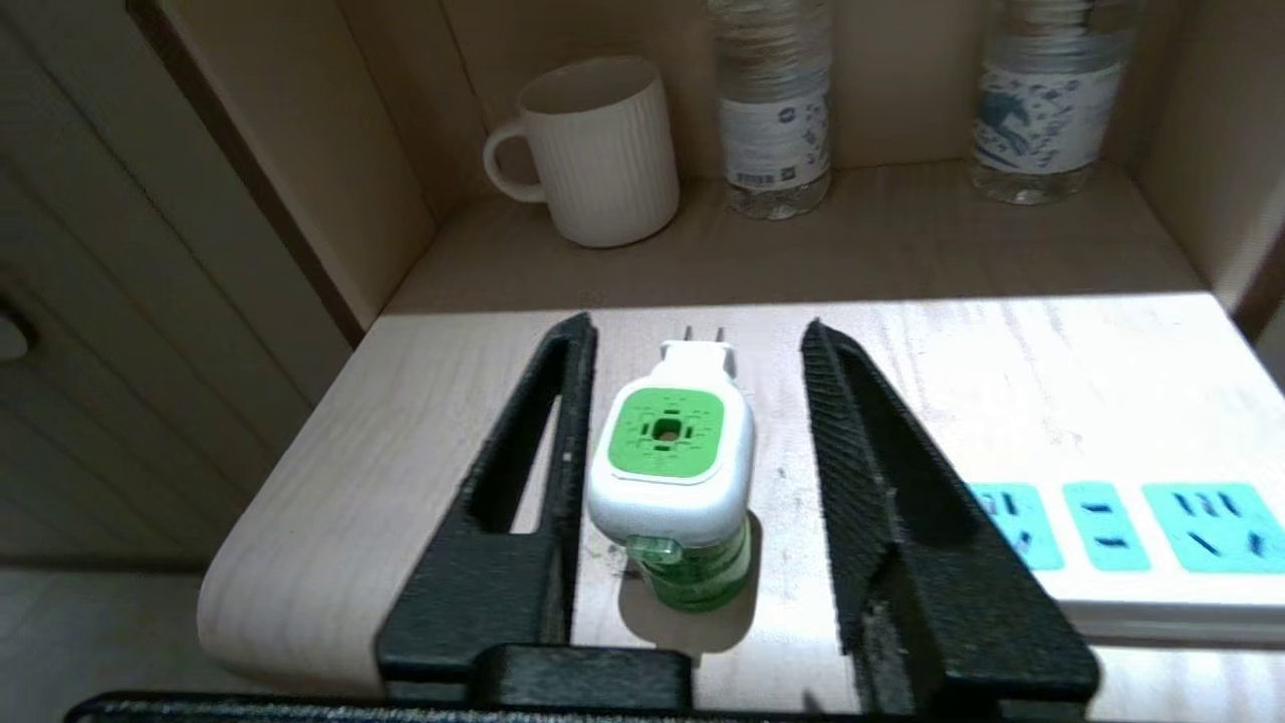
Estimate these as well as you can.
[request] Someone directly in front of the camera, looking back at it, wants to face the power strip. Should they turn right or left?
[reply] left
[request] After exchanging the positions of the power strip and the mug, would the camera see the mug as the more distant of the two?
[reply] no
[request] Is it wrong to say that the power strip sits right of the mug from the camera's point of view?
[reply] no
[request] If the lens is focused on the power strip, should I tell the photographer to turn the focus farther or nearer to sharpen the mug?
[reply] farther
